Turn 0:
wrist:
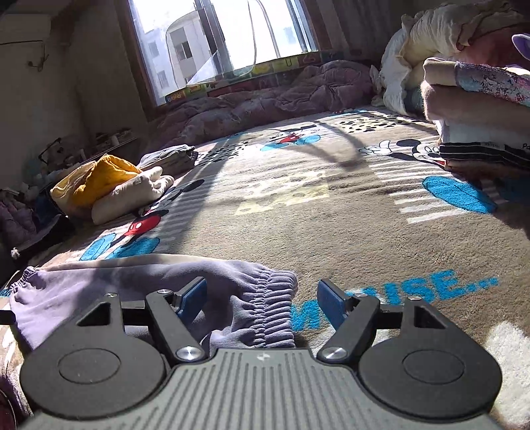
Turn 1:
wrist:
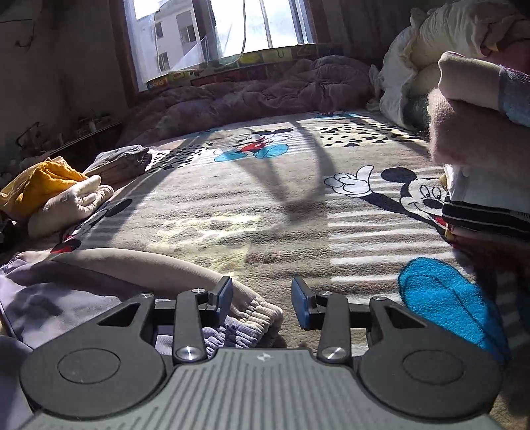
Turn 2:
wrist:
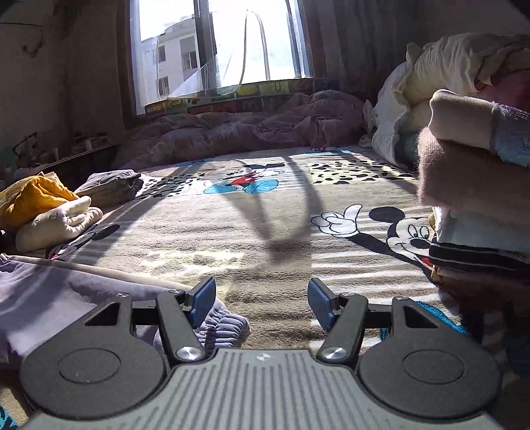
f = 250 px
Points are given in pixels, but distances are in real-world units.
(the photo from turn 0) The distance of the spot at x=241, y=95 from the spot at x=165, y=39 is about 0.877 m.
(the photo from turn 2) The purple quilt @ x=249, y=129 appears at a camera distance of 1.261 m.
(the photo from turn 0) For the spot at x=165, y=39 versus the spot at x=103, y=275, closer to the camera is the spot at x=103, y=275.
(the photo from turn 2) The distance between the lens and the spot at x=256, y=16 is 1.226 m.
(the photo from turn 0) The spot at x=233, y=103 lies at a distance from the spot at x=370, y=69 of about 0.904 m.
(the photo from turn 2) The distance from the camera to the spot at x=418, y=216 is 0.328 m.
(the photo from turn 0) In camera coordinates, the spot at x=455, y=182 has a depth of 0.271 m.
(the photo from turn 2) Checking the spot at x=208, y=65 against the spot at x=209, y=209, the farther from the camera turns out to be the spot at x=208, y=65.
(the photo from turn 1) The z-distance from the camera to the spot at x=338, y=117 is 0.882 m.
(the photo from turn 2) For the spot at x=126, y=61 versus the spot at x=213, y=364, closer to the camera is the spot at x=213, y=364.
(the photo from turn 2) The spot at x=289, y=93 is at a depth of 1.412 m.
